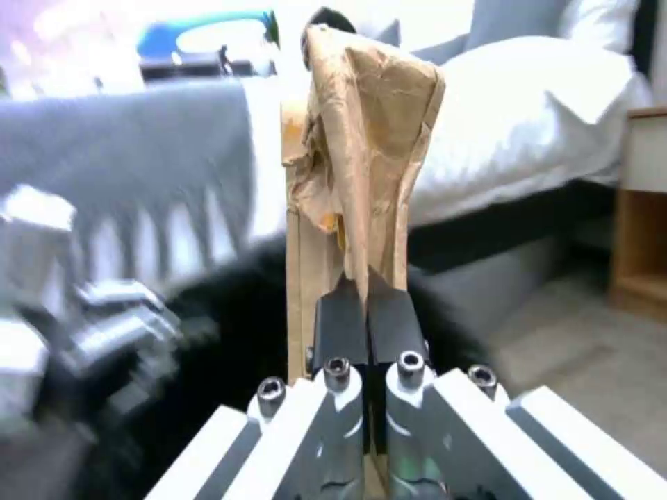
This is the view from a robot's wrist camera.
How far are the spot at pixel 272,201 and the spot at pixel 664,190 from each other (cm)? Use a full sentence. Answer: The 3D distance between the spot at pixel 272,201 and the spot at pixel 664,190 comes to 101.3 cm.
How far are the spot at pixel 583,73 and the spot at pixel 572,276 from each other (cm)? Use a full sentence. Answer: The 3D distance between the spot at pixel 583,73 and the spot at pixel 572,276 comes to 66.5 cm.
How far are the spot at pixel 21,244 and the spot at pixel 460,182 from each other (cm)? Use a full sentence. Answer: The 3D distance between the spot at pixel 21,244 and the spot at pixel 460,182 comes to 72.3 cm.
